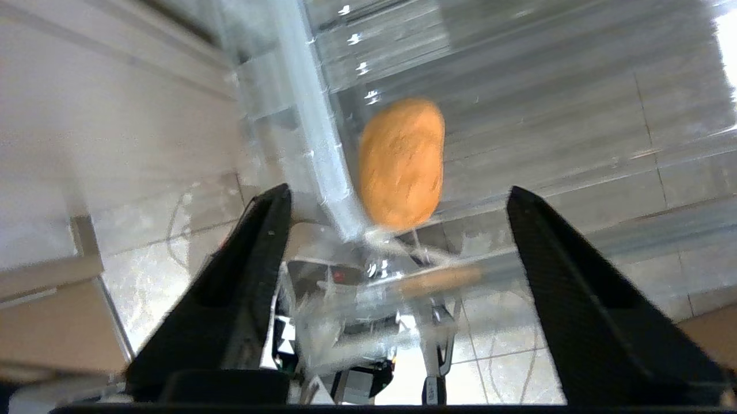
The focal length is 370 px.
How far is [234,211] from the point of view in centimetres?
125.5

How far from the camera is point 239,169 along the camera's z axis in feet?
3.984

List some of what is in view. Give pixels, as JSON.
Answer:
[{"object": "potato", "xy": [402, 163]}]

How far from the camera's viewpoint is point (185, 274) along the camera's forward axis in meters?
1.358
